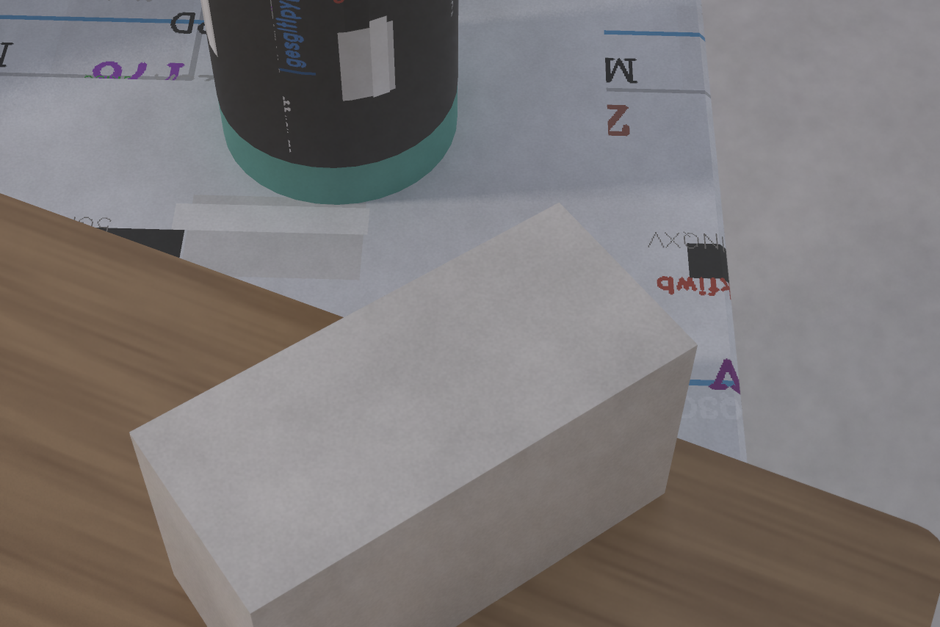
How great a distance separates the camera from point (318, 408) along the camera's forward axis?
303 millimetres

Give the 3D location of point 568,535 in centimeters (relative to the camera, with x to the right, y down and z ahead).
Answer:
(2.2, 5.1, 34.3)

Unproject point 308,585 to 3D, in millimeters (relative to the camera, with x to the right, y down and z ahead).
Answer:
(-30, 51, 282)

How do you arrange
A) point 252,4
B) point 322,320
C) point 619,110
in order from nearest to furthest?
point 252,4, point 322,320, point 619,110

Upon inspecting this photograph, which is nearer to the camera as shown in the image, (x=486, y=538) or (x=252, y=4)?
(x=486, y=538)

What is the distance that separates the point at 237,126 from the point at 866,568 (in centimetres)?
19.9

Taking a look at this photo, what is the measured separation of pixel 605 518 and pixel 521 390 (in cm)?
5.8

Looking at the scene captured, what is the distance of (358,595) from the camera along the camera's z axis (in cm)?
29.8

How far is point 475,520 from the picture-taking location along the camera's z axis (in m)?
0.307

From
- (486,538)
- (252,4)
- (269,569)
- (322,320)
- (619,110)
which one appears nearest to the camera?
(269,569)

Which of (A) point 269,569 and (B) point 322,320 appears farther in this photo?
(B) point 322,320

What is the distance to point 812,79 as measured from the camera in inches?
62.13

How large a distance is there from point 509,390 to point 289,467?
0.047 m

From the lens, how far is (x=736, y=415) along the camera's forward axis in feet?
1.234

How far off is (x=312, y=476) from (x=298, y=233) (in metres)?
0.129

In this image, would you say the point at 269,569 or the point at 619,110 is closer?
the point at 269,569

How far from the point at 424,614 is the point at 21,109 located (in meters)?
0.206

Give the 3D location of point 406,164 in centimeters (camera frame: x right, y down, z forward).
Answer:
(-1.7, -4.1, 41.3)

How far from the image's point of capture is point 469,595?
33.2 cm

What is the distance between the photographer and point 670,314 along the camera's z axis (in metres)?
0.395

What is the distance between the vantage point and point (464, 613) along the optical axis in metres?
0.338

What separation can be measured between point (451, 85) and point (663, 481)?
0.416 ft

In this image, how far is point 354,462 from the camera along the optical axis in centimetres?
29.6
